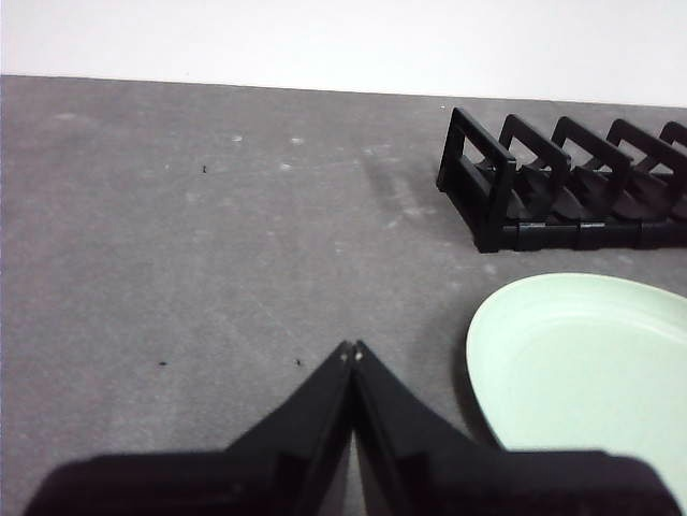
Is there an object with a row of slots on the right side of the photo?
Yes, there is.

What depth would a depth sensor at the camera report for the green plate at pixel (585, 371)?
Roughly 11.3 in

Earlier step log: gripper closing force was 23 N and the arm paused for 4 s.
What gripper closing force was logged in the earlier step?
23 N

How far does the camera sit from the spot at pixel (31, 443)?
Roughly 8.6 in

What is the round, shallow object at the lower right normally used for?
It is normally used for holding or serving food.

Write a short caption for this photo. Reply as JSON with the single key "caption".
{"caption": "A gripper above a grey surface with a pale green plate and a black slotted rack"}

